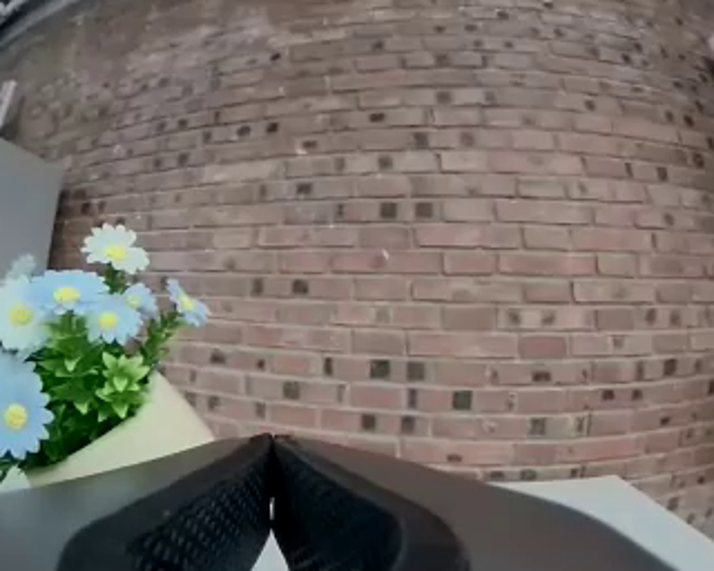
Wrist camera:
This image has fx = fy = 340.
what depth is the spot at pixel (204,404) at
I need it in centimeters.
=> 74.1cm
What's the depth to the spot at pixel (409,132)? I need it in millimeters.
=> 780mm
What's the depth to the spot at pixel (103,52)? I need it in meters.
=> 0.881m
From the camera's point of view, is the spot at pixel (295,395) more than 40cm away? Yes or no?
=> Yes
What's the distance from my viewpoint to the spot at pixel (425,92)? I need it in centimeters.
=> 78.8cm
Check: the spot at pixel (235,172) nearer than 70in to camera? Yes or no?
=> Yes
